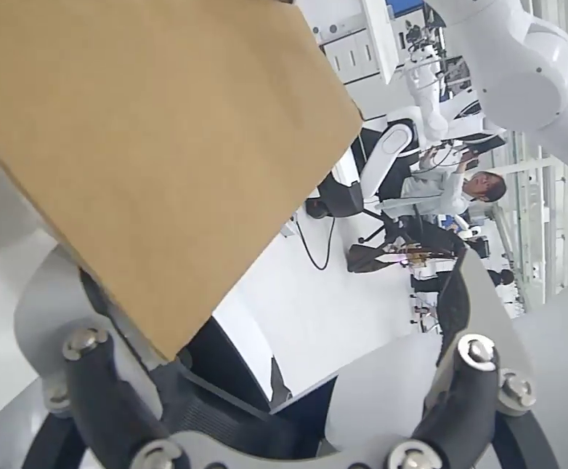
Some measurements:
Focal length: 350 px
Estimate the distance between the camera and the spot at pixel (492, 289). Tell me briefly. Somewhere near 10.1 centimetres.
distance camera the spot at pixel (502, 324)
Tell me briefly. 9.0 centimetres.
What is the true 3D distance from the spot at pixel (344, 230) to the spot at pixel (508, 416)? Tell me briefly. ~273.5 centimetres
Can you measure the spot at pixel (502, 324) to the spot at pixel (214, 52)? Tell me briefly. Best guess: 16.6 centimetres.
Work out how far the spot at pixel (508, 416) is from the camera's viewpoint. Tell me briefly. Looks like 7.5 centimetres.
